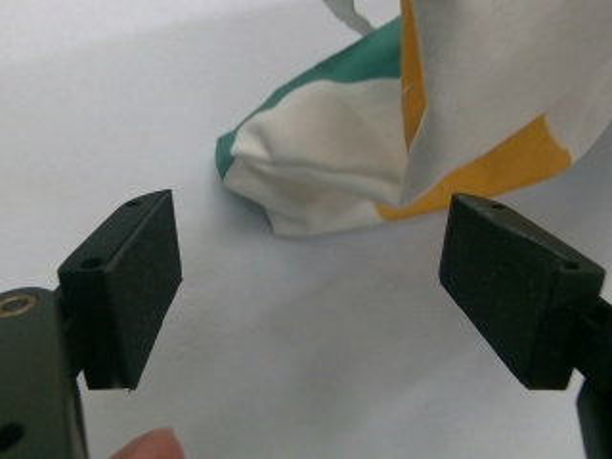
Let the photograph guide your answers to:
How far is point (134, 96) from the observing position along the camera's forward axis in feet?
0.841

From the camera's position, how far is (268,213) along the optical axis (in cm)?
20.2

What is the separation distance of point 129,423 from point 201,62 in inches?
9.35

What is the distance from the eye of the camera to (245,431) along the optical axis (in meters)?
0.152

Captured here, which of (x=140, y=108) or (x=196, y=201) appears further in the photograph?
(x=140, y=108)

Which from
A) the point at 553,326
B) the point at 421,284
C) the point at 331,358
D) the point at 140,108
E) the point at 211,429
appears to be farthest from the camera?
the point at 140,108

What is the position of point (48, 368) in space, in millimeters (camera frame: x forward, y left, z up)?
(56, 36, -20)

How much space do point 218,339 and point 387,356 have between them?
7.1cm

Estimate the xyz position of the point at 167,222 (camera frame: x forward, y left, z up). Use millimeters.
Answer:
(102, 35, 2)

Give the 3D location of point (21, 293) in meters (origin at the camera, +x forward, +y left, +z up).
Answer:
(0.072, 0.052, -0.012)

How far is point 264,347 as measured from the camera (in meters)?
0.172

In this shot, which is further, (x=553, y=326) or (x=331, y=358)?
(x=331, y=358)

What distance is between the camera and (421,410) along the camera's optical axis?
166 mm

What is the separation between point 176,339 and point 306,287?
0.061 metres

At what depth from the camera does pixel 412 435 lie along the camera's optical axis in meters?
0.160

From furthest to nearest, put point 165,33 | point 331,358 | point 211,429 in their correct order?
point 165,33 > point 331,358 > point 211,429

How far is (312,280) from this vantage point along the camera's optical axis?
19.4 cm

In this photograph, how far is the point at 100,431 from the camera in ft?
0.474

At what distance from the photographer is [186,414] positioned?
0.152m

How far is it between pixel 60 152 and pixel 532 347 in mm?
236

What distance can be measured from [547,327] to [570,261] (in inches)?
0.51

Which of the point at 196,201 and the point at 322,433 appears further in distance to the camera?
the point at 196,201
